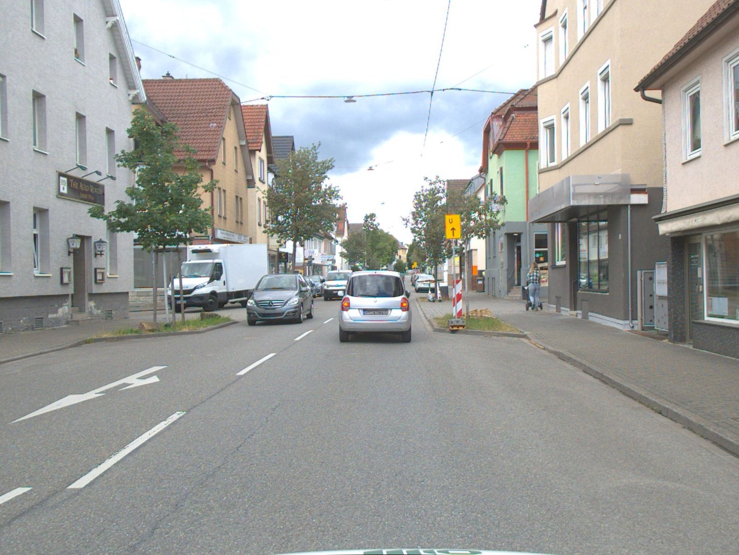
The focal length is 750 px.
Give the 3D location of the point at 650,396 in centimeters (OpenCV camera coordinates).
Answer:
(344, 138, 909)

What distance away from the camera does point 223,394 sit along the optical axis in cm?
944

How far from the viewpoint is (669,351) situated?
512 inches

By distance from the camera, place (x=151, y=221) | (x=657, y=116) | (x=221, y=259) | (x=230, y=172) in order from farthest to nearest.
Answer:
(x=230, y=172) → (x=221, y=259) → (x=151, y=221) → (x=657, y=116)

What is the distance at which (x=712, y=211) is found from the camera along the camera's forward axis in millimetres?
12350

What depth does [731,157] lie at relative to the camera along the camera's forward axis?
12144 millimetres

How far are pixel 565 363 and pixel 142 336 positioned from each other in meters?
11.6

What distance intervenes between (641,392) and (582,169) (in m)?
14.0

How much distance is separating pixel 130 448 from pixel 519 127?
35979 millimetres

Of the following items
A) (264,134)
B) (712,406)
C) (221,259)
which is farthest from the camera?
(264,134)

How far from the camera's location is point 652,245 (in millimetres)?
18195

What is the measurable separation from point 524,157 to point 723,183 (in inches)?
1091

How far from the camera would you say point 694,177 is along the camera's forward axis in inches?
542

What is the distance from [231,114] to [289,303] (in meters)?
24.1

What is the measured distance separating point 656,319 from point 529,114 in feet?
80.5

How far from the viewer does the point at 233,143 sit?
150 feet

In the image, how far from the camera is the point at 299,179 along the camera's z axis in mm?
43988

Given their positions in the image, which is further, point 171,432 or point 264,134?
point 264,134

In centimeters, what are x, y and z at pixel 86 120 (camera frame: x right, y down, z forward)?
(-926, -488, 2458)

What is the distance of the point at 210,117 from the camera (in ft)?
139

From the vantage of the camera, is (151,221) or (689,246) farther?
(151,221)

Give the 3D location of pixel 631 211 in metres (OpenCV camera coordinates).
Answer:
(6.41, -1.55, 18.11)
